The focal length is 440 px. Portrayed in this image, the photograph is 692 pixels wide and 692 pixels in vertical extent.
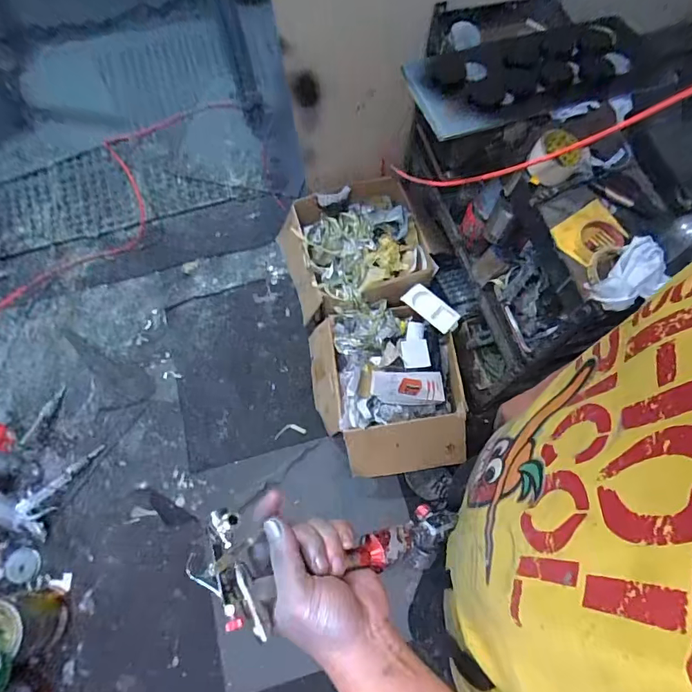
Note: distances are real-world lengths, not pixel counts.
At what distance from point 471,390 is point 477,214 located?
554mm

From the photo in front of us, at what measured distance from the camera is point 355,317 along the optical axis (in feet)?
4.14

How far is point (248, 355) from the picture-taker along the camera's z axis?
57.89 inches

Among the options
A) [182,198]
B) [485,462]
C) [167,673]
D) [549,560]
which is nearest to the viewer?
[549,560]

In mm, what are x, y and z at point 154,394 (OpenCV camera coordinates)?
(-616, 160, 1454)

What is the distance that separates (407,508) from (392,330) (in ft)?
1.74

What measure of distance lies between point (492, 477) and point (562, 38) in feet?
3.35

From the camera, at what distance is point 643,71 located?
2.985 ft

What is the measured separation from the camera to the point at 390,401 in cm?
121.4

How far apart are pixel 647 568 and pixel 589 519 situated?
0.159 ft

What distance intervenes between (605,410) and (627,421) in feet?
0.07

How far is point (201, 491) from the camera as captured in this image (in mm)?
1317

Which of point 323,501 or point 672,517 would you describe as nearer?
point 672,517

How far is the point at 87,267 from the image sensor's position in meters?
1.62

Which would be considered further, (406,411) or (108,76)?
(108,76)

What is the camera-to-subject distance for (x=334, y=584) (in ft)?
1.07

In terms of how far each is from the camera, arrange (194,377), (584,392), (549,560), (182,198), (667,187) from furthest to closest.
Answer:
(182,198), (194,377), (667,187), (584,392), (549,560)

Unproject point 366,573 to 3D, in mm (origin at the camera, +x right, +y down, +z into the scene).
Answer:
(18, 194, 363)

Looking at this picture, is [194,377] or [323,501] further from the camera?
[194,377]

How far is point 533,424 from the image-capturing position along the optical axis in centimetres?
35.3

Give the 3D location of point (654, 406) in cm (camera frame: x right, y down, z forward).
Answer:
(17.3, 3.4, 23.3)

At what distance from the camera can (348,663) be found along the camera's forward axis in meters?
0.30

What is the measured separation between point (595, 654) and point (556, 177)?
0.86 meters
